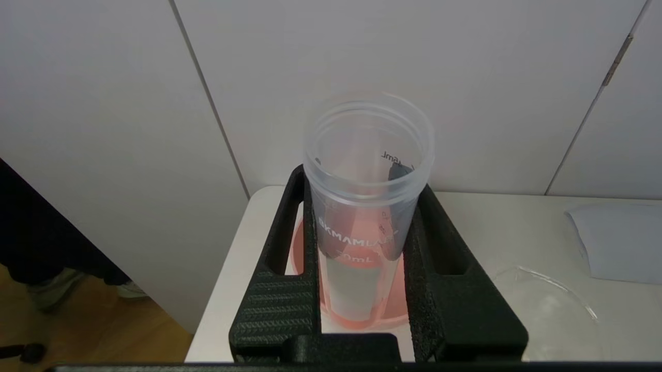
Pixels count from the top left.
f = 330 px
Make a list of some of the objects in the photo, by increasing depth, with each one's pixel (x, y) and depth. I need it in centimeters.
1. clear plastic lid: [560, 326], 31.1 cm
2. white cloth: [620, 242], 35.3 cm

